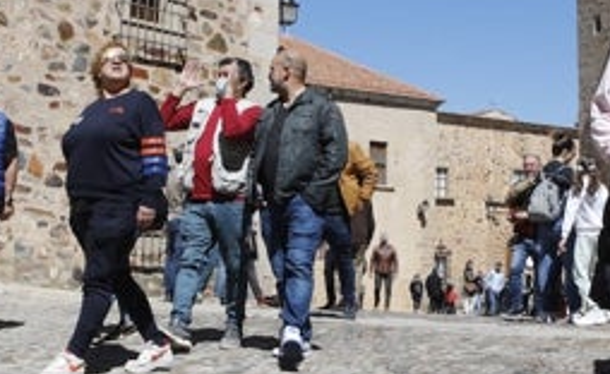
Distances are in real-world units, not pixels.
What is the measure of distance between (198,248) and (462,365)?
5.57 feet

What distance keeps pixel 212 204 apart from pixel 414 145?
2683cm

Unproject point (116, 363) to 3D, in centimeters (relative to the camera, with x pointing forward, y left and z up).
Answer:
(558, 103, -96)

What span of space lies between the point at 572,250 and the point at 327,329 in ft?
9.51

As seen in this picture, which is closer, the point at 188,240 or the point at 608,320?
the point at 188,240

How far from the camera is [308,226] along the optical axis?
5.83 m

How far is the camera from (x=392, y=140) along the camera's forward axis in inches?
1264

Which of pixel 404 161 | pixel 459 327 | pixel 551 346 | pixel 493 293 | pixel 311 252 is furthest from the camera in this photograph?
pixel 404 161

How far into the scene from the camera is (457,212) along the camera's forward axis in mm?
35950

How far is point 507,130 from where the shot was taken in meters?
38.2

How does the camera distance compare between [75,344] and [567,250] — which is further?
[567,250]

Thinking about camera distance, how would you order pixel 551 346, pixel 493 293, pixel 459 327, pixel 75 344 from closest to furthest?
pixel 75 344
pixel 551 346
pixel 459 327
pixel 493 293

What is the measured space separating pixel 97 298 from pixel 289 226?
1328mm

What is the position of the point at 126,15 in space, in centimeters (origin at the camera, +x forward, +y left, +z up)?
(1165, 210, 201)

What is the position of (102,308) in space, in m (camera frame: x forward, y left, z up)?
(5.03, 1.00, -0.59)

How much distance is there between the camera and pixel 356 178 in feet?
33.8

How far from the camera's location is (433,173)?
3322 centimetres

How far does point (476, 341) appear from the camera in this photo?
24.5 ft

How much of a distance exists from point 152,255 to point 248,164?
6384 millimetres

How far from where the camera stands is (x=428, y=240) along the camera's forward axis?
1324 inches

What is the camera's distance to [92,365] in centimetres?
546

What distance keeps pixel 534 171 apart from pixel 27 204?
17.7ft

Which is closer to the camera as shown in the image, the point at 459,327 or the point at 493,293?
the point at 459,327
